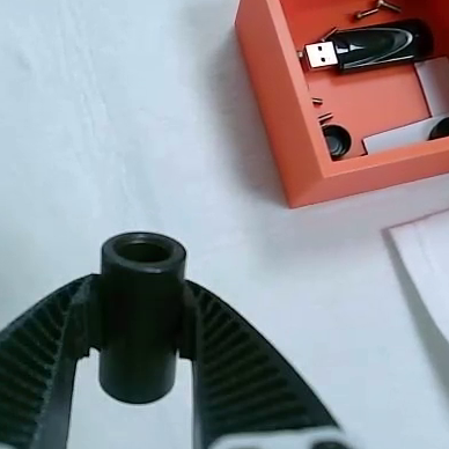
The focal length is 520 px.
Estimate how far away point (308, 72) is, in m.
0.253
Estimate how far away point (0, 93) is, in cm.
25.8
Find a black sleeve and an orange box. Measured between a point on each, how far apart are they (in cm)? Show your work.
Black sleeve: pixel (141, 339), depth ≈ 13.2 cm
Orange box: pixel (400, 167), depth ≈ 20.8 cm
Difference in the image plane ≈ 11.3 cm
Depth difference = 20.8 − 13.2 = 7.6 cm
Distance = √(difference in the image plane² + depth difference²) = √(11.3² + 7.6²) = 13.6 cm
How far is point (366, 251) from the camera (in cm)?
23.6
